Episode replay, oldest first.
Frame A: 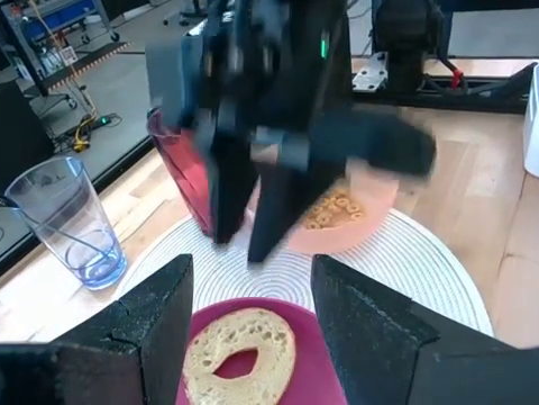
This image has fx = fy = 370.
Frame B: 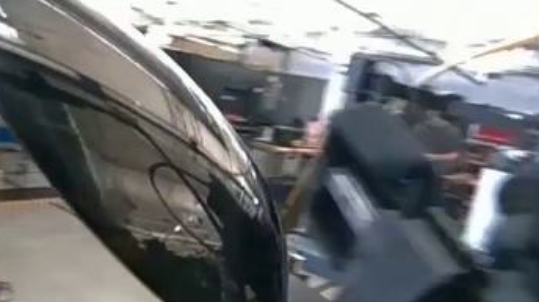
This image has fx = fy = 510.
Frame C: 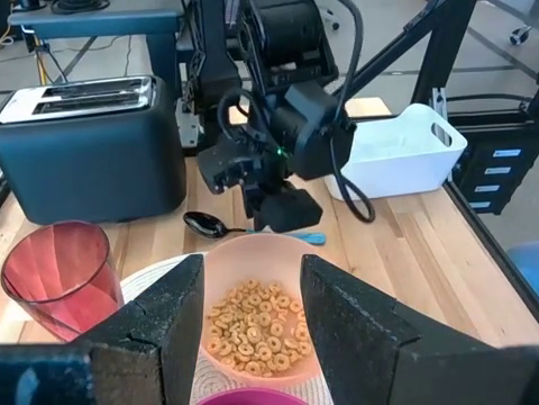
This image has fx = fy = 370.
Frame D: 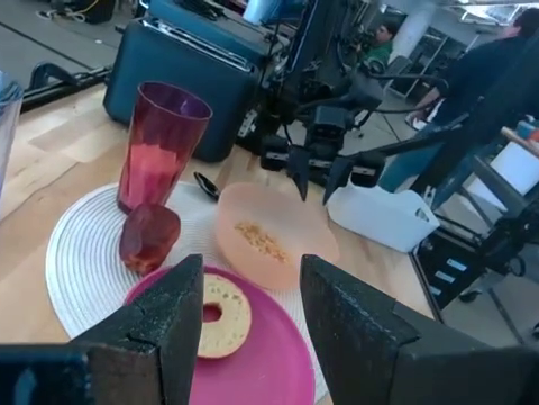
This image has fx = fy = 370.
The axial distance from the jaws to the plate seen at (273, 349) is 8 inches.
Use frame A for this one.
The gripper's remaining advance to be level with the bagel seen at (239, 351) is 6 inches.
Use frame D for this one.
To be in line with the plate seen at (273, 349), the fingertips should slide 2 inches right.
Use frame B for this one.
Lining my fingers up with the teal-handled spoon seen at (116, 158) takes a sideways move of 1 inch left.
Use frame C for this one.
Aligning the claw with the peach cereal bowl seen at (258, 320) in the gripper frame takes 1 inch right and 8 inches down.
